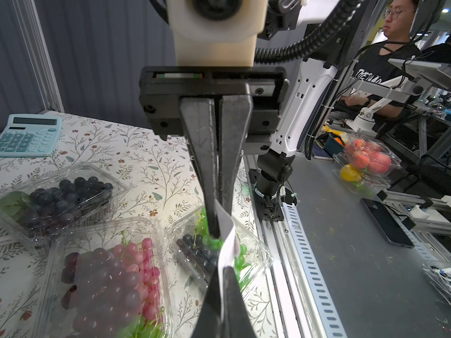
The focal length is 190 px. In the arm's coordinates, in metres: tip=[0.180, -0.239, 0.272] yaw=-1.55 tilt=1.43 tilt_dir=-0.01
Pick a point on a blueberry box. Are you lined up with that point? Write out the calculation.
Blueberry box: pixel (59, 198)
Spot straight below the gripper: (222, 275)
Gap right in the image: about -0.267 m
Gap up in the image: about 0.203 m
Image right, in the arm's axes = (cos(yaw), sin(yaw)) = (cos(-1.55), sin(-1.55)) = (0.021, -1.000)
Image up, in the arm's axes = (-sin(yaw), cos(yaw)) = (1.000, 0.021)
Move = gap right * image right + gap up * image up = -0.267 * (0.021, -1.000) + 0.203 * (1.000, 0.021) = (0.197, 0.271) m
Goal = tip + move = (0.180, -0.239) + (0.197, 0.271) = (0.377, 0.032) m
Distance to move = sqrt(0.197^2 + 0.271^2) = 0.335 m
Lined up (within 0.02 m)? 0.335 >= 0.02, so no
